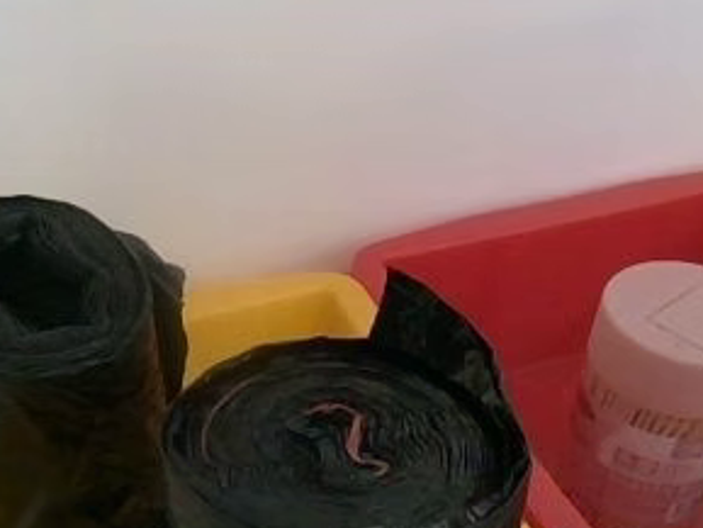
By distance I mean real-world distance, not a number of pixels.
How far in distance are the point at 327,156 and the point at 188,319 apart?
0.224 ft

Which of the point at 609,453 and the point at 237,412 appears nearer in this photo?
the point at 237,412

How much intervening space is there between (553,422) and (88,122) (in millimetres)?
205

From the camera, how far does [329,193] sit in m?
0.323

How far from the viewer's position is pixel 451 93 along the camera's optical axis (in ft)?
1.048

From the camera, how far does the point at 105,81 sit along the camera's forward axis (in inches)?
10.44

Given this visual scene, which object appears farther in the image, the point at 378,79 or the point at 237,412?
the point at 378,79

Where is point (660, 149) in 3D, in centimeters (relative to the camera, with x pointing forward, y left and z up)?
(38.0, -11.7, 4.2)

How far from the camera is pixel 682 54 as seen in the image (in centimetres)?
35.3

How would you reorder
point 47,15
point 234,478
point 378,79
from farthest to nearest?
point 378,79 → point 47,15 → point 234,478

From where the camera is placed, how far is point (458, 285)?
35.2 centimetres

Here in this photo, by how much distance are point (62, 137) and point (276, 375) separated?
0.152 m

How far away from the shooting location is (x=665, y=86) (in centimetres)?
36.0

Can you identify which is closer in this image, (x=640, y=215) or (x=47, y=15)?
(x=47, y=15)

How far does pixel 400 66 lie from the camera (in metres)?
0.304

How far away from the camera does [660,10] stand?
338 millimetres

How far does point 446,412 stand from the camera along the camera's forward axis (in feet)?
0.456

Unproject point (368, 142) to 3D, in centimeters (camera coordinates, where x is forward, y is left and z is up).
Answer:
(31.6, -0.5, 3.8)

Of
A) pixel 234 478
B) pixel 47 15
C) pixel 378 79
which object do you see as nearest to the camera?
pixel 234 478

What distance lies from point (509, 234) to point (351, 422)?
223 mm

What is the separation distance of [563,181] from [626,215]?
0.028 metres

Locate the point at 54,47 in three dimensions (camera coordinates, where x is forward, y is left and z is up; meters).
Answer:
(0.253, 0.077, 0.056)

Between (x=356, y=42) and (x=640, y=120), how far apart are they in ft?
0.417
